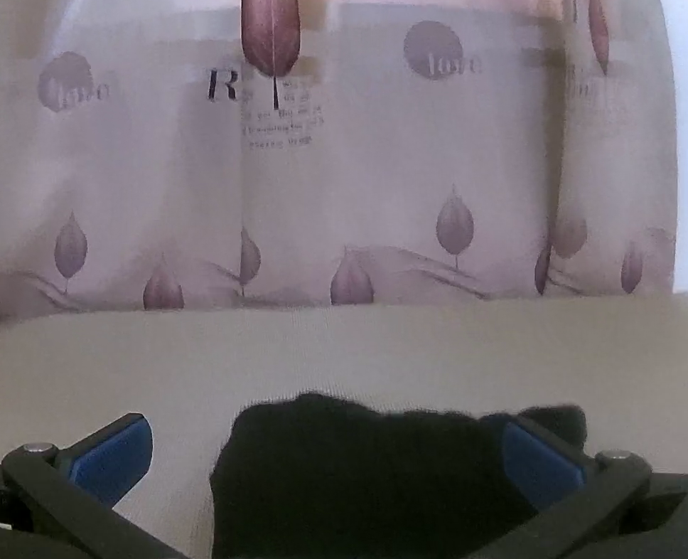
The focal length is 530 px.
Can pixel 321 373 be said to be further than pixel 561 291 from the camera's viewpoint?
No

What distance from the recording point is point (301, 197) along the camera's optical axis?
2.159 ft

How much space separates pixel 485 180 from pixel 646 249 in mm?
294

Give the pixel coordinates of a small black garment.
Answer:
[364,480]

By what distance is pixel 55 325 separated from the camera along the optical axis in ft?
2.15

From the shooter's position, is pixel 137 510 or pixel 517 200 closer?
pixel 137 510

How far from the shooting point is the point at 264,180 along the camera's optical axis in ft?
2.10

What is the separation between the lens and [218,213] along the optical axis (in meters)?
0.67

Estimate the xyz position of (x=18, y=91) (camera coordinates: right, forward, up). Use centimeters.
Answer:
(-41.5, 56.4, 24.4)

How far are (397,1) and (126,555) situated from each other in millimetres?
671

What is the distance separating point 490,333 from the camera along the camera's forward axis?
24.51 inches

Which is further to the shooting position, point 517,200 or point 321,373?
point 517,200

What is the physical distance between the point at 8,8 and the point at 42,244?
32.7 centimetres

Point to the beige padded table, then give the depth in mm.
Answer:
(406, 345), 595 mm

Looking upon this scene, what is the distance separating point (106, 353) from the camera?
22.69 inches

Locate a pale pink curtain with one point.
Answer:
(279, 102)

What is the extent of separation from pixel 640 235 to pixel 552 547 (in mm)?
785

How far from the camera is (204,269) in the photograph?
0.69 metres

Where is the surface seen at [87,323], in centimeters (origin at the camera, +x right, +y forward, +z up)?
(-34.3, 66.0, -5.8)

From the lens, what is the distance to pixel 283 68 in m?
0.57
